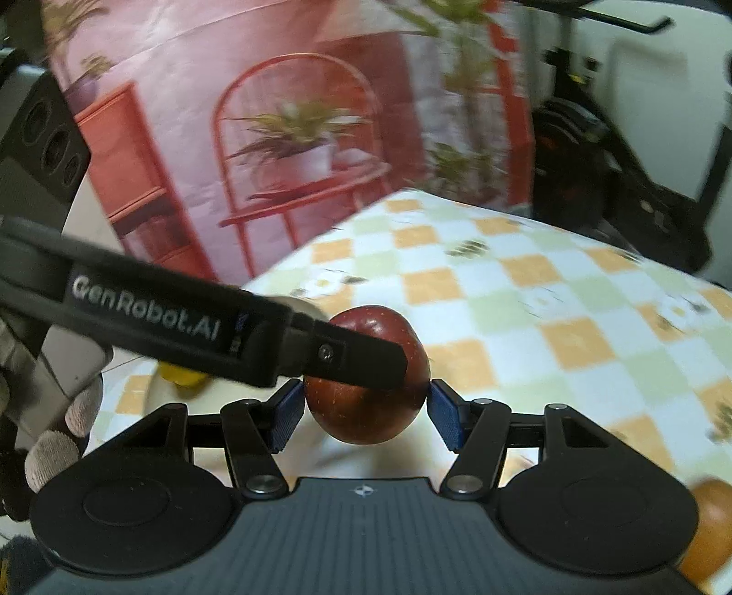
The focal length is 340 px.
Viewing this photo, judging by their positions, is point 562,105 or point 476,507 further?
point 562,105

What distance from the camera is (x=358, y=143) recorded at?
78.0 cm

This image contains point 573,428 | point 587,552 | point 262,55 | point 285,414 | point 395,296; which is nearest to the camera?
point 587,552

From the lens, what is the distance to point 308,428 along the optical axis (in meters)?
0.238

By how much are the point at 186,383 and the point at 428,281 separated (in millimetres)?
255

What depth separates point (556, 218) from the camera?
1035mm

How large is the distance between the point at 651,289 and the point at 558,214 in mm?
897

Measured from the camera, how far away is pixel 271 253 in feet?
2.833

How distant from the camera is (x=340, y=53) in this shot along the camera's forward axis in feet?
2.088

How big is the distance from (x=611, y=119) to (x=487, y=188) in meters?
0.468

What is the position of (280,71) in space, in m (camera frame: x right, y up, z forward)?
(-0.187, 0.516, 0.622)

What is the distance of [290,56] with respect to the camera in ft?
1.995

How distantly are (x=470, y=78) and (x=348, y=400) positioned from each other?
0.948 metres

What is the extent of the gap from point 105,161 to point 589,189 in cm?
133.5

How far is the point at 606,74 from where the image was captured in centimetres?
77.2

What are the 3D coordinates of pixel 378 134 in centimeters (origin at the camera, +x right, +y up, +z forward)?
(3.6, 42.1, 78.2)

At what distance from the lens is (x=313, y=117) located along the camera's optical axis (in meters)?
0.710

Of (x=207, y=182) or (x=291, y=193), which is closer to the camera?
(x=207, y=182)

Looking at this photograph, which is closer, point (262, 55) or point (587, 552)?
point (587, 552)

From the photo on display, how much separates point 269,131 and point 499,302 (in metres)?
0.656

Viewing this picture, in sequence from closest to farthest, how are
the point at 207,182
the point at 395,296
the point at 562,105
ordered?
the point at 395,296, the point at 207,182, the point at 562,105

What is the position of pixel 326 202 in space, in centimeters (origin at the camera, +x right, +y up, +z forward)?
(-9.4, 25.4, 83.6)

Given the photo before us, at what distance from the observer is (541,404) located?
208mm
